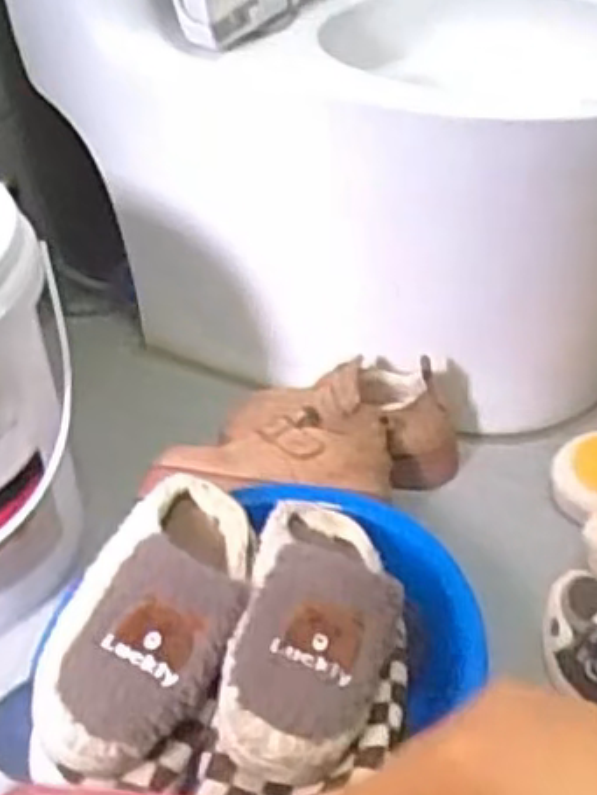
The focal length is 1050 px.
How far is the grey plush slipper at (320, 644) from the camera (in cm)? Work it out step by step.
Edges: (344, 513), (265, 786)
Real size across the view ≈ 20.6 cm
Size in the image = √((344 - 265)² + (786 - 513)²) = 284 px
Depth = focal length × real size / size in the image = 1050 × 20.6 / 284 = 76.2 cm
